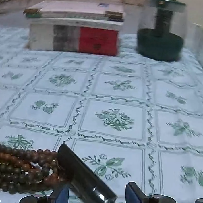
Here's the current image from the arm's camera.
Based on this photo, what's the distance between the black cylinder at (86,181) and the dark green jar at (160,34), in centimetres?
approximately 43 centimetres
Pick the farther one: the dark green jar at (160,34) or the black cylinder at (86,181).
the dark green jar
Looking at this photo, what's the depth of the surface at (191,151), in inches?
approximately 9 inches
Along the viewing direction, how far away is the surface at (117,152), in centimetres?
approximately 23 centimetres
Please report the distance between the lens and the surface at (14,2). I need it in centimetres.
approximately 164 centimetres
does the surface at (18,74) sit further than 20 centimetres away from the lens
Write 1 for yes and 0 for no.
1
